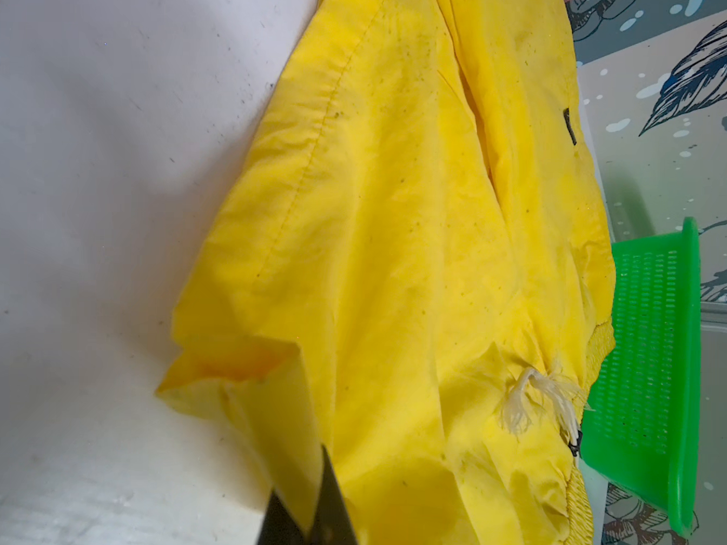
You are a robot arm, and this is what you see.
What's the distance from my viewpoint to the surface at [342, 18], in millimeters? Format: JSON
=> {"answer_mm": 158}
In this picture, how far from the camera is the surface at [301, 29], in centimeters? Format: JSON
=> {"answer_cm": 15.1}
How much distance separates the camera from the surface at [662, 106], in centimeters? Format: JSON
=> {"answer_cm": 56.6}
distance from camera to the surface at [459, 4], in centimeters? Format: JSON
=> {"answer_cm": 23.0}
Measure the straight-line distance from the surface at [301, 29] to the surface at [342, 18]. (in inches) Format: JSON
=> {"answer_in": 0.8}
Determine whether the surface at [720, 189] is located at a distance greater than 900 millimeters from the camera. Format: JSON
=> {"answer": false}
